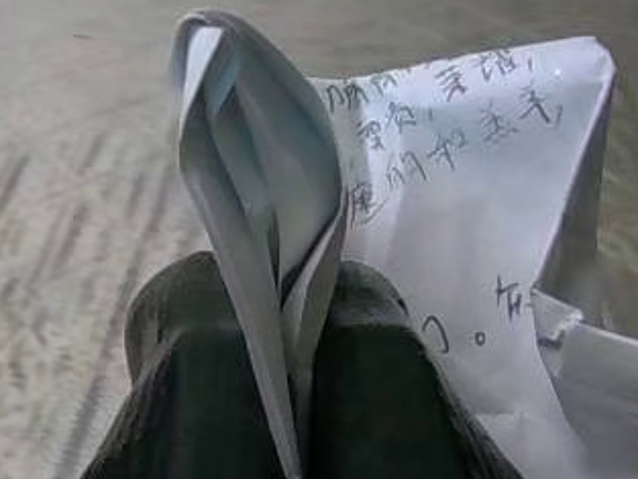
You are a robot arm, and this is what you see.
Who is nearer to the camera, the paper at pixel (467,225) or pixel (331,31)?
the paper at pixel (467,225)
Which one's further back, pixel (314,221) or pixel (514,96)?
pixel (514,96)
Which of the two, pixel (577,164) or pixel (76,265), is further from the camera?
pixel (76,265)
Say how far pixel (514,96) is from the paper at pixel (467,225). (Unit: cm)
1.8 centimetres
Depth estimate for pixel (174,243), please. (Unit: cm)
62.7 centimetres
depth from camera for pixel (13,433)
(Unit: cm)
48.2 centimetres
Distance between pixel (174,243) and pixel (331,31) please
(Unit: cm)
37.8 centimetres
